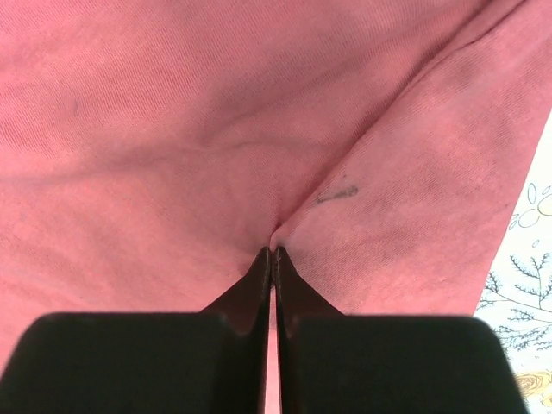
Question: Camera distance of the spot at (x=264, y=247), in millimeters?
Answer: around 143 mm

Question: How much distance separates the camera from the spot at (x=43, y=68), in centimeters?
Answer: around 10.3 cm

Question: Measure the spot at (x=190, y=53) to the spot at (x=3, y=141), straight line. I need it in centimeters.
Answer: around 7.0 cm

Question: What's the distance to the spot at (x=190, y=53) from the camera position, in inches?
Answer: around 4.0 in

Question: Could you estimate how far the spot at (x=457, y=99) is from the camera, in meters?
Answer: around 0.109 m

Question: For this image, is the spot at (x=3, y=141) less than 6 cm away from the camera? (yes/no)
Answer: no

